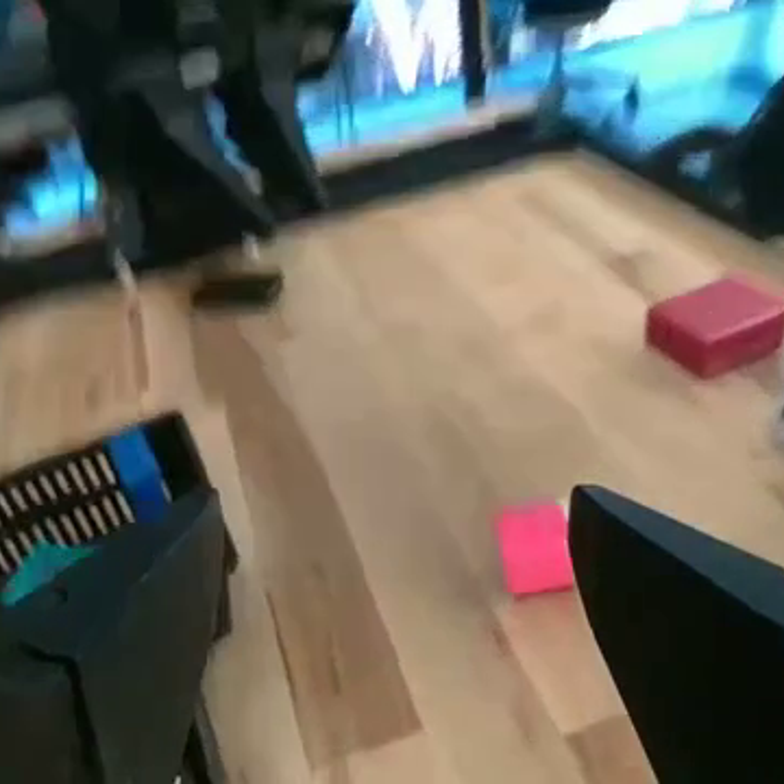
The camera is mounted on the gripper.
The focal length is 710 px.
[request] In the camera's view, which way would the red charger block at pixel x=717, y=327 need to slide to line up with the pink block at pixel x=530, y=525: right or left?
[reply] left
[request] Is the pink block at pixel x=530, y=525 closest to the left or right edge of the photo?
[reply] right
